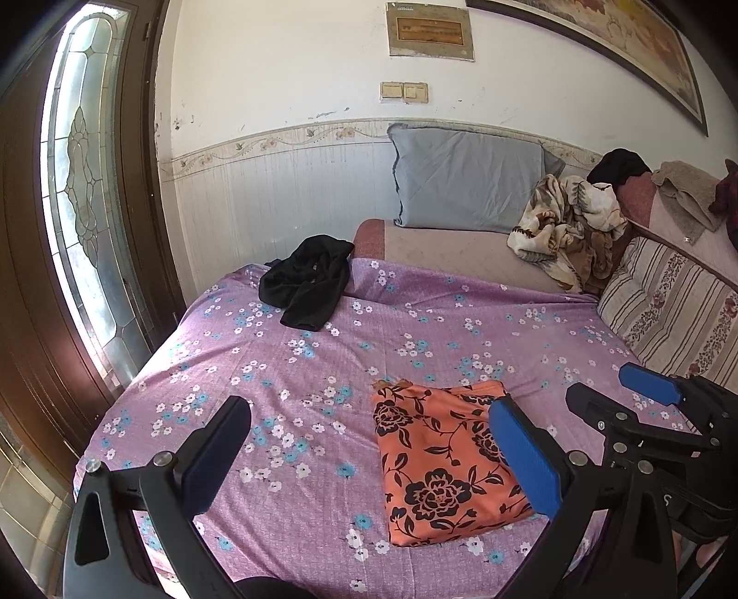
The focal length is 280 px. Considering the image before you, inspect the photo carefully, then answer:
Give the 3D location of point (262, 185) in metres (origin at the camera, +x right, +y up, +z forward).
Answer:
(-0.410, 0.512, 0.966)

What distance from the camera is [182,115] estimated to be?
789 millimetres

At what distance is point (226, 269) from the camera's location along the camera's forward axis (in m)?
1.15

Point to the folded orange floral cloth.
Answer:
[443, 461]

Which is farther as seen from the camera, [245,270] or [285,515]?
[245,270]

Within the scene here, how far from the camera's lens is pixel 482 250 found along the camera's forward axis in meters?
0.81

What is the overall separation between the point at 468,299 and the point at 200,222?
3.681 feet

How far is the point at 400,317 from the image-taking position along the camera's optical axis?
29.41 inches

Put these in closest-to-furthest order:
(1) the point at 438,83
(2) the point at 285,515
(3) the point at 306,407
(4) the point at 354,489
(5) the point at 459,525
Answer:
(5) the point at 459,525 → (2) the point at 285,515 → (4) the point at 354,489 → (3) the point at 306,407 → (1) the point at 438,83

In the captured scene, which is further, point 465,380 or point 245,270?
point 245,270

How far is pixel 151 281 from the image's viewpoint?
913 mm

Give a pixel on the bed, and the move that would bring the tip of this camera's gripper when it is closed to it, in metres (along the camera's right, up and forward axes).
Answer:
(300, 369), offset (-0.143, -0.077, 0.455)

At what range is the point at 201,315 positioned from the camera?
0.77 metres

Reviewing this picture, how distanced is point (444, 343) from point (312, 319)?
34.0 cm

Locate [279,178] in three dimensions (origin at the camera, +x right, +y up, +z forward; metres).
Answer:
(-0.336, 0.527, 0.952)

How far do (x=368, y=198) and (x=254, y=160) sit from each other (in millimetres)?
480

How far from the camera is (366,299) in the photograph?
834 millimetres

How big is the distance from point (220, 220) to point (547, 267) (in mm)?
1256

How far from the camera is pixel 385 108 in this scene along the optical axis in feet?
2.67
